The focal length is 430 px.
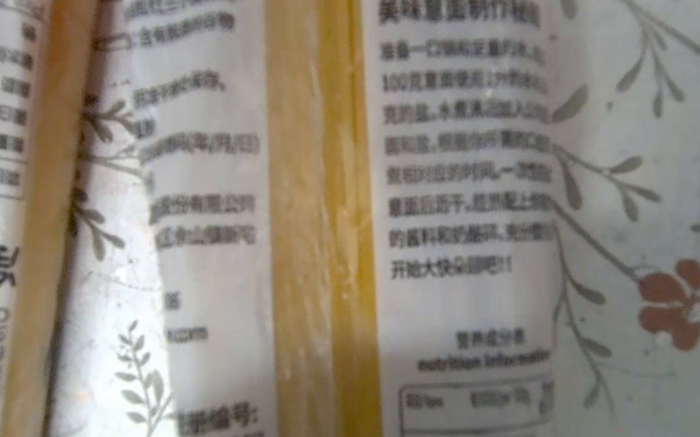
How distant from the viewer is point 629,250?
3.45 inches

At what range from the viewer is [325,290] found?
0.215 ft

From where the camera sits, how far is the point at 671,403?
8.4cm

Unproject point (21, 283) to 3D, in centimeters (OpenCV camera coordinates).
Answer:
(-6.9, 1.4, 9.7)

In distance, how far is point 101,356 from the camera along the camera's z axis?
10.9 cm

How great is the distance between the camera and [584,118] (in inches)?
3.60

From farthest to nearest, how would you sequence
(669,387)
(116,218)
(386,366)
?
(116,218), (669,387), (386,366)

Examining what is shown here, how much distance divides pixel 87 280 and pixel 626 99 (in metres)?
0.132

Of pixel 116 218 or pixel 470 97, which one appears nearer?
pixel 470 97

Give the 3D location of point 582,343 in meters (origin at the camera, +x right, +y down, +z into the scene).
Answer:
(0.052, 0.026, 0.088)

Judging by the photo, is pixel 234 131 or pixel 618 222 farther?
pixel 618 222

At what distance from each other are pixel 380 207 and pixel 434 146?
12mm

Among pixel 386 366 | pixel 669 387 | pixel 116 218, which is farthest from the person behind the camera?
pixel 116 218

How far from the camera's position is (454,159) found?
0.064 m

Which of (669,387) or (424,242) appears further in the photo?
(669,387)

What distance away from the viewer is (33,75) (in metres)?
0.097

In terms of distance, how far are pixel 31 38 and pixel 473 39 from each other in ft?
0.290

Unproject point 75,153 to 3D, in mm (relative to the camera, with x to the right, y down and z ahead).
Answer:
(-64, -14, 110)

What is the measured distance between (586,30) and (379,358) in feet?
0.266

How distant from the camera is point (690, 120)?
87 millimetres

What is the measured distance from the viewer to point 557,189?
91mm
